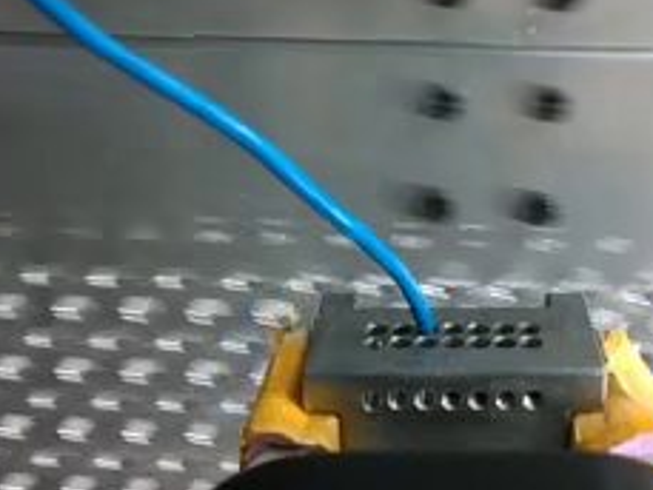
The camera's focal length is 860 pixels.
What's the depth of point (x=263, y=300) in this frame?
[a] 14 centimeters
[b] 26 centimeters
[c] 7 centimeters
Answer: b
Estimate the camera's range to point (x=72, y=286).
[a] 8 centimeters
[b] 15 centimeters
[c] 27 centimeters
[d] 50 centimeters
Answer: c
From the camera, how far is point (x=181, y=9)?
[a] 47 centimeters
[b] 25 centimeters
Answer: b
What depth does the camera see point (x=414, y=1) at?
[a] 11 centimeters
[b] 2 centimeters
[c] 5 centimeters
[d] 23 centimeters
Answer: d
Work out how far point (x=414, y=1) is from point (x=263, y=300).
[a] 1 centimeter
[b] 10 centimeters
[c] 4 centimeters
[d] 2 centimeters
Answer: b
I want to know how far point (x=161, y=235) is from the camera.
[a] 42 centimeters
[b] 26 centimeters
Answer: b
